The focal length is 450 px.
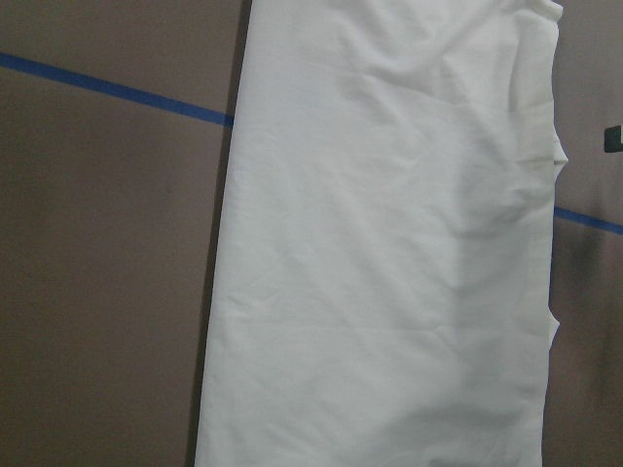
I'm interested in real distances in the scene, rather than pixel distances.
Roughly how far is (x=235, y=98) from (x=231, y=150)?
4.4 centimetres

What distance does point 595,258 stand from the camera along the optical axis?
46.4cm

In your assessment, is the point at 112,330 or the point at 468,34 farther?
the point at 468,34

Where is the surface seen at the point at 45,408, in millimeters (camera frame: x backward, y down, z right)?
(-308, 118, -182)

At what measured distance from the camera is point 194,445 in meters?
0.335

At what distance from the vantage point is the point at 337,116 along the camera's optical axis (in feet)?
1.251

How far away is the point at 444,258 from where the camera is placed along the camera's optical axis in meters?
0.404

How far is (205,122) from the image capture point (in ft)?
1.163

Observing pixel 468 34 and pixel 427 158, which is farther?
pixel 468 34

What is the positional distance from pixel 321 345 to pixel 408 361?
0.078 metres

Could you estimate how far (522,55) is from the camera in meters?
0.455

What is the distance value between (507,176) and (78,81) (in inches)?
14.70

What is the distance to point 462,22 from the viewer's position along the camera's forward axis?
43.8 cm

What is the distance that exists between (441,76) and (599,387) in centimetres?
34.6

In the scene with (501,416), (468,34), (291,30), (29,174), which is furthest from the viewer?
(468,34)

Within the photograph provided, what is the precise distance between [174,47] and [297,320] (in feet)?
0.770

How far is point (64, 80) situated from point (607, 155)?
519 mm

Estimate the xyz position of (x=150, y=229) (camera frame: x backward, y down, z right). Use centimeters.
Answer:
(-33.6, -0.5, -12.0)

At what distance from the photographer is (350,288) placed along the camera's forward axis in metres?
0.375

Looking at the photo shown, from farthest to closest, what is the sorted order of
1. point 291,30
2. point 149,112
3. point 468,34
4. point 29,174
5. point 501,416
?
point 468,34, point 501,416, point 291,30, point 149,112, point 29,174

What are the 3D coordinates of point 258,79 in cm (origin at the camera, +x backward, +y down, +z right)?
(-36.1, -12.5, -4.3)

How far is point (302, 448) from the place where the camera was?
0.343 meters

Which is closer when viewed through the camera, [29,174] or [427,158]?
[29,174]
